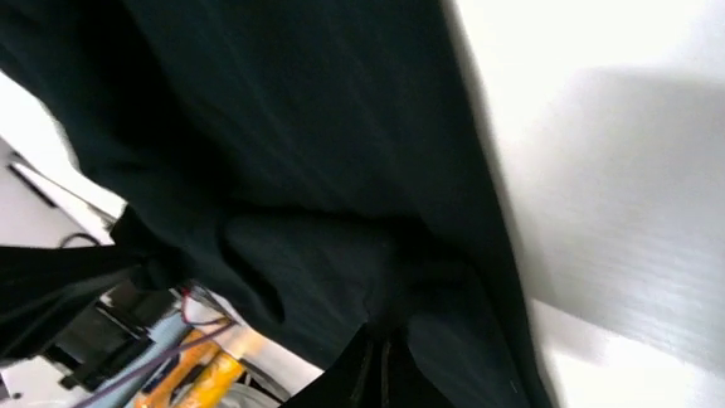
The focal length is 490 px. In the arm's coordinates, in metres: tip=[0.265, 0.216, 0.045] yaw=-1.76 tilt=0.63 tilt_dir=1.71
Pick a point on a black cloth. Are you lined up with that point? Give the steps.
Black cloth: pixel (275, 115)
Where the gripper would land, going straight down: (404, 300)
Offset right in the image ~ -0.052 m
Offset up in the image ~ 0.039 m
Image right, in the arm's axes = (cos(yaw), sin(yaw)) = (cos(-1.76), sin(-1.76)) = (-0.188, -0.982)
Image up, in the arm's axes = (-sin(yaw), cos(yaw)) = (0.982, -0.188)
Move = offset right * image right + offset up * image up = -0.052 * (-0.188, -0.982) + 0.039 * (0.982, -0.188) = (0.048, 0.044) m
New position = tip + move = (0.265, 0.216) + (0.048, 0.044) = (0.313, 0.260) m
Length of the move = sqrt(0.048**2 + 0.044**2) = 0.065 m
Lined up (within 0.02 m)? 0.065 >= 0.02, so no
